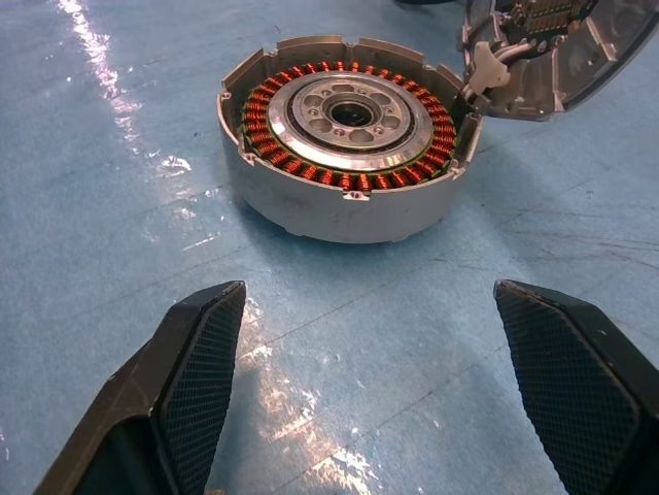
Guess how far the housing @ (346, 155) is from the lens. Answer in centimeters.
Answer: ~14.0cm
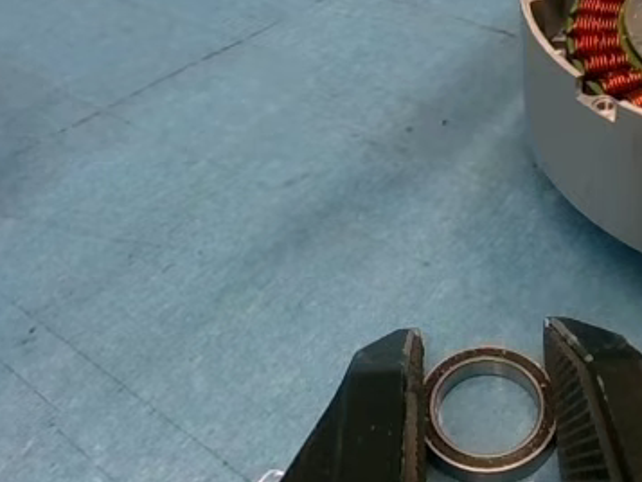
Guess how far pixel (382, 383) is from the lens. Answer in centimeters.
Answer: ~8.4cm
